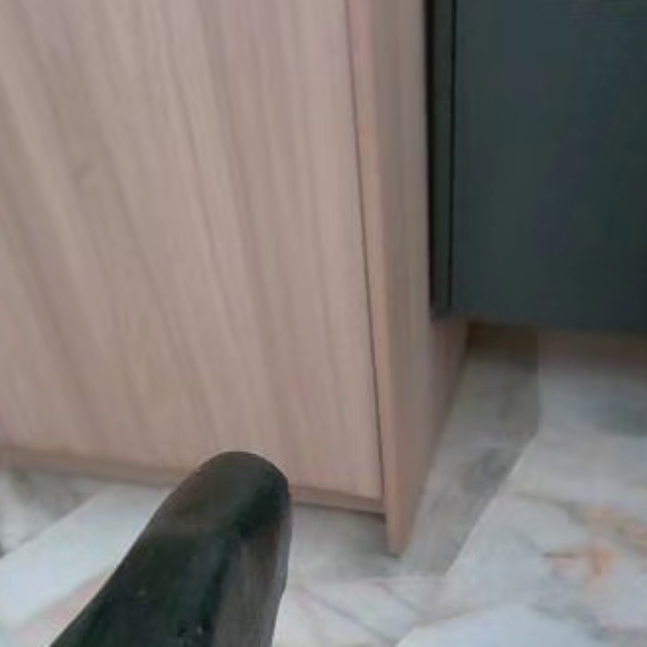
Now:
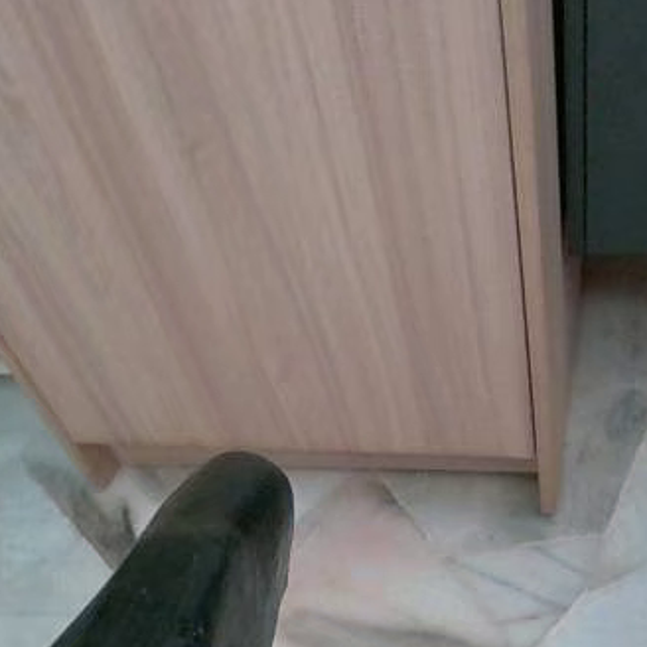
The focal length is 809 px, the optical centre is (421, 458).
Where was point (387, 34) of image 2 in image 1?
[258, 98]
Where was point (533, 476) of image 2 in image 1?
[382, 516]
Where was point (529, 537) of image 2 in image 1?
[375, 573]
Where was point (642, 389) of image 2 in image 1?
[502, 449]
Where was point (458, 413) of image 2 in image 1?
[314, 448]
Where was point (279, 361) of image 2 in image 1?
[150, 381]
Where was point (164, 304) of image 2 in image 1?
[44, 313]
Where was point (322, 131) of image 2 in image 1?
[198, 174]
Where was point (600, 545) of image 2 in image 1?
[438, 587]
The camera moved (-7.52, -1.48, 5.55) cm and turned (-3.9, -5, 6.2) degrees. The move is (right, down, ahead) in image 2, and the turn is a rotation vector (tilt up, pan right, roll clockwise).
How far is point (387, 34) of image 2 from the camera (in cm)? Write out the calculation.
Same point in image 1: (258, 98)
Lens distortion: small
Corrected for the turn = (258, 98) rotated by (3.9, 5, -6.2) degrees = (285, 53)
Parallax in x = 285 - 387 = -102 px
Pixels from centre = 285 - 421 = -136 px
Depth = (focal length * move right - pixels from centre * move ahead) / parallax = (809 * (-7.52) - (-136) * 5.55) / (-102) = (-6083.68 - (-754.8)) / (-102) = -5328.88 / (-102) = 52.2 cm
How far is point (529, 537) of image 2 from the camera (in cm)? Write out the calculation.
Same point in image 1: (375, 573)
Lens distortion: small
Corrected for the turn = (375, 573) rotated by (3.9, 5, -6.2) degrees = (455, 518)
Parallax in x = 455 - 529 = -74 px
Pixels from centre = 455 - 421 = 34 px
Depth = (focal length * move right - pixels from centre * move ahead) / parallax = (809 * (-7.52) - 34 * 5.55) / (-74) = (-6083.68 - 188.7) / (-74) = -6272.38 / (-74) = 84.8 cm
